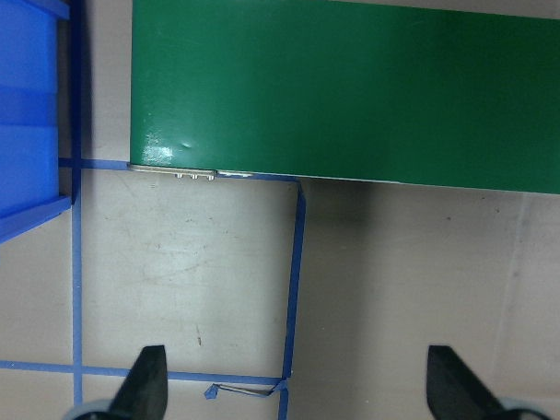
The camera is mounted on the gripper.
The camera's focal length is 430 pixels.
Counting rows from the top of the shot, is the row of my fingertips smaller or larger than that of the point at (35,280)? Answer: larger
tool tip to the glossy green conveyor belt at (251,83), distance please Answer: 26.8 cm
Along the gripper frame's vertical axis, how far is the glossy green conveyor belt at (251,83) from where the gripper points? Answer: up by 13.5 cm
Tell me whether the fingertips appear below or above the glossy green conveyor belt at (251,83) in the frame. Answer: below
